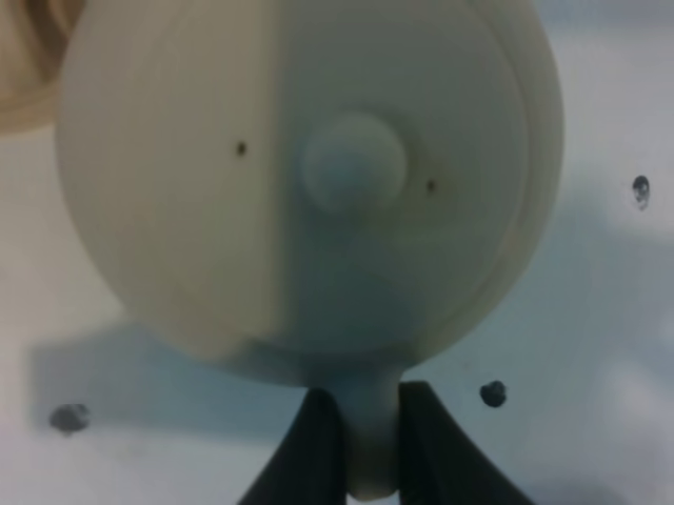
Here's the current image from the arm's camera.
the spot at 649,96 camera depth = 7.3 inches.
d(the spot at 483,484, the spot at 156,488) = 4.1 inches.
the spot at 350,477 camera range = 4.1 inches.
the spot at 483,484 z-depth = 3.3 inches.
less depth (the spot at 483,376 vs the spot at 408,450) = The spot at 408,450.
direct distance the spot at 649,96–the spot at 350,477 = 5.6 inches.
the spot at 156,488 z-depth = 6.3 inches.
distance the spot at 483,376 to the spot at 594,21 = 4.0 inches.
